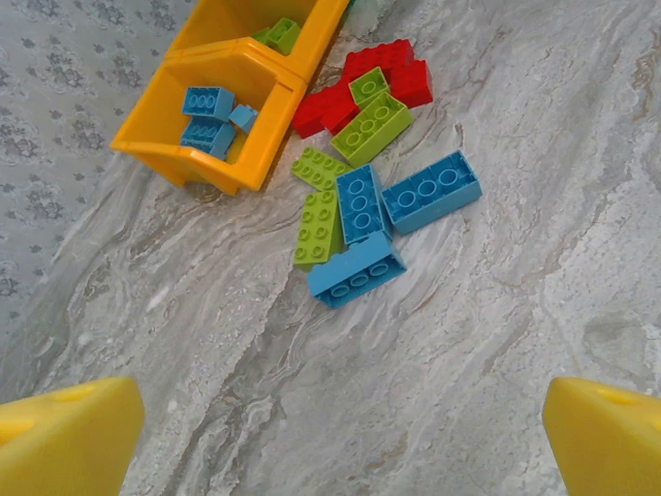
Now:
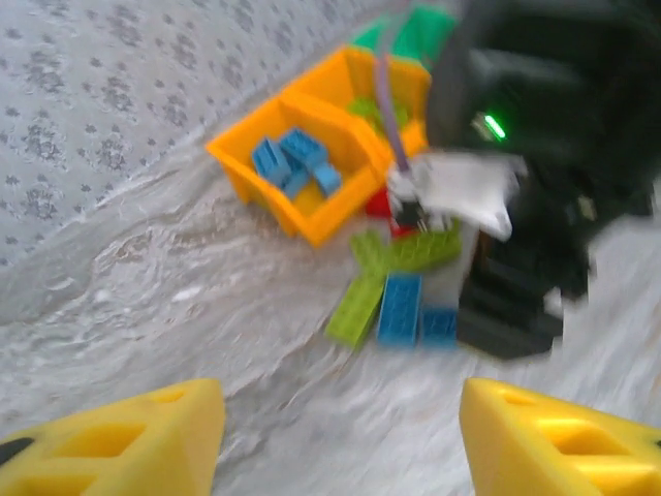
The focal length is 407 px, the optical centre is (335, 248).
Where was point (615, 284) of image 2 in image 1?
[582, 69]
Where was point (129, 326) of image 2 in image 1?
[116, 354]
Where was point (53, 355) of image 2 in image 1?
hidden
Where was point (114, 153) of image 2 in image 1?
[46, 203]
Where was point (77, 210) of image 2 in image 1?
[39, 273]
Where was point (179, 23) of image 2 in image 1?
[41, 42]
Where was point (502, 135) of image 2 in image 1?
out of view
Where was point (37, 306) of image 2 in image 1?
[31, 377]
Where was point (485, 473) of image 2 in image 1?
on the gripper
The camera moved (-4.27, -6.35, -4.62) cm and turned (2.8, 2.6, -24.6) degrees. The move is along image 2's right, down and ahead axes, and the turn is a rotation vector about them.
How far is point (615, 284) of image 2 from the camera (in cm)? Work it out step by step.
Match in image 1: (582, 69)
Lens distortion: small
Corrected for the turn = (582, 69) rotated by (-2.8, -2.6, 24.6) degrees = (600, 206)
Parallax in y = 206 - 284 = -78 px
Pixels from centre = 206 - 248 = -42 px
Depth = (focal length * move down - pixels from centre * move ahead) / parallax = (407 * (-6.35) - (-42) * (-4.62)) / (-78) = (-2584.45 - 194.04) / (-78) = -2778.49 / (-78) = 35.6 cm
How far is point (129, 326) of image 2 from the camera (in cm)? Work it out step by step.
Match in image 1: (116, 354)
Lens distortion: small
Corrected for the turn = (116, 354) rotated by (-2.8, -2.6, 24.6) degrees = (60, 269)
Parallax in x = 60 - 129 = -69 px
Pixels from centre = 60 - 335 = -275 px
Depth = (focal length * move right - pixels from centre * move ahead) / parallax = (407 * (-4.27) - (-275) * (-4.62)) / (-69) = (-1737.89 - 1270.5) / (-69) = -3008.39 / (-69) = 43.6 cm
